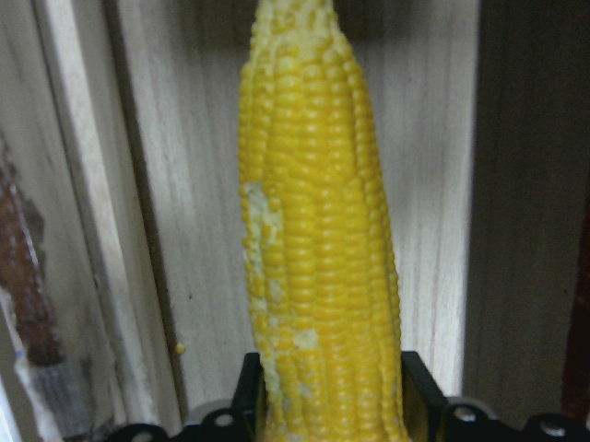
Compute the depth of pixel x=12, y=372 in camera coordinates.

About 14.6 centimetres.

Tell me if pixel x=451, y=375 is farther away than pixel x=307, y=380. (Y/N)

Y.

Can you tell how far pixel x=525, y=224 is from the camera?

About 20.1 centimetres.

